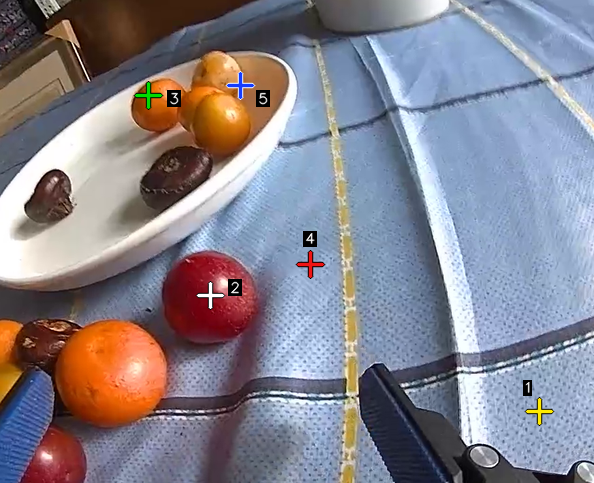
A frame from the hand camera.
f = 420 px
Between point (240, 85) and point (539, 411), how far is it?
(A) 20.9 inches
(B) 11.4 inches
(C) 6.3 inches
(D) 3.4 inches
B

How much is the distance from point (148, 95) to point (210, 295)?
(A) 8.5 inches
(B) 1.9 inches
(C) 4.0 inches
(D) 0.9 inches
A

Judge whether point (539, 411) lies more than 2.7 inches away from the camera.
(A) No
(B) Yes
B

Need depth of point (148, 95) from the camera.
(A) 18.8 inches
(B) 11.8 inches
B

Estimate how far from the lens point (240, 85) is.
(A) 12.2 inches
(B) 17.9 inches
A

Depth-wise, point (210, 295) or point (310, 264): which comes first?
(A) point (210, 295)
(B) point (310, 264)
A

